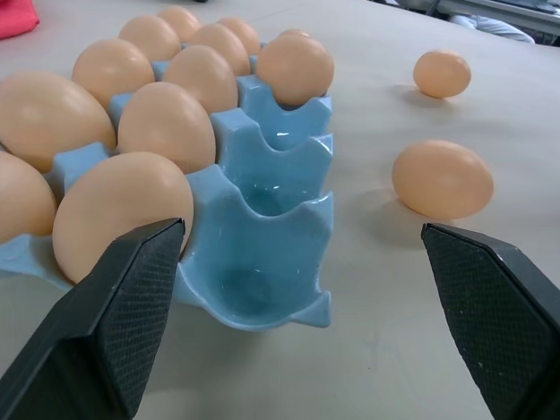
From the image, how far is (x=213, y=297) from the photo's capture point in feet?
0.36

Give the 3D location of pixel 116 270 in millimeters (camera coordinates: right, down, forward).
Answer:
(-31, 12, 66)

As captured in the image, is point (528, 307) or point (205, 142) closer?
point (528, 307)

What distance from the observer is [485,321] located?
7.3 cm

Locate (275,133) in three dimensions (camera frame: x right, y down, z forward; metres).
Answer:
(-0.003, -0.043, 0.201)

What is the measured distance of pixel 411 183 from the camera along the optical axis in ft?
0.57

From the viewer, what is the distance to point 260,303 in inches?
4.90

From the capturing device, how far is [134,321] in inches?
2.71

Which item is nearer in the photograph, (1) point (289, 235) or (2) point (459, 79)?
(1) point (289, 235)

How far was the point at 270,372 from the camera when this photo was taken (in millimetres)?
113

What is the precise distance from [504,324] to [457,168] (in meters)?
0.12

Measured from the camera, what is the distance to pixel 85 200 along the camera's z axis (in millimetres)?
98

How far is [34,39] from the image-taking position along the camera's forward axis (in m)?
0.28

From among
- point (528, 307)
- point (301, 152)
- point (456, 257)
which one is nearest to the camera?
point (528, 307)

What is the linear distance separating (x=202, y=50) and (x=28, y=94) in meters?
0.08

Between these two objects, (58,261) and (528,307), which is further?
(58,261)

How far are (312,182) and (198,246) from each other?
2.46 inches

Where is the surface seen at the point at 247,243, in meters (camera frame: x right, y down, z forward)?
(-0.012, 0.012, 0.131)

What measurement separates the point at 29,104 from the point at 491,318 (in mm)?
160

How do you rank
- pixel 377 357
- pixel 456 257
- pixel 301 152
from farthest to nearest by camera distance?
pixel 301 152 → pixel 377 357 → pixel 456 257

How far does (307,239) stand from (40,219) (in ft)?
0.29

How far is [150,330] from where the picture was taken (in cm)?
7.7

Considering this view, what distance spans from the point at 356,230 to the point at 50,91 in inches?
5.57
